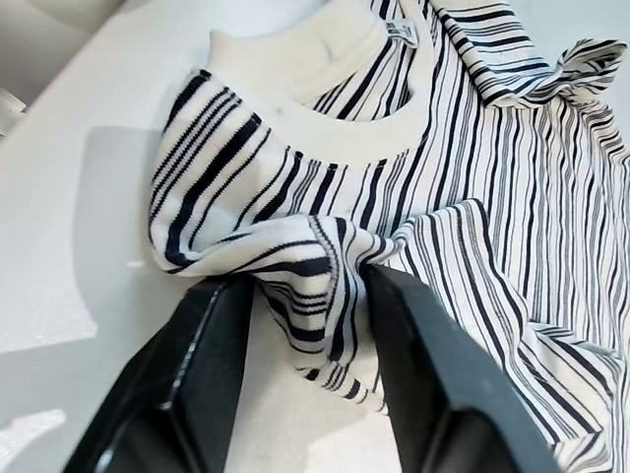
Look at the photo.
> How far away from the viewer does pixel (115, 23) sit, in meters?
The range from the camera to pixel (115, 23) is 0.101 m.
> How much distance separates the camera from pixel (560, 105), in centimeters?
The camera is separated from pixel (560, 105) by 22.5 cm.
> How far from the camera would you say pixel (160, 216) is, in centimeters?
From the viewpoint of this photo, pixel (160, 216) is 9.0 cm away.
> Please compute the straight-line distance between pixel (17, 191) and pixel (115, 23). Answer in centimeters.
Measured in 3D, the distance from pixel (17, 191) to pixel (115, 23) is 6.7 cm.
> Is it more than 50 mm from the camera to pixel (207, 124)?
yes
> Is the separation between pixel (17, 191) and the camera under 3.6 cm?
no
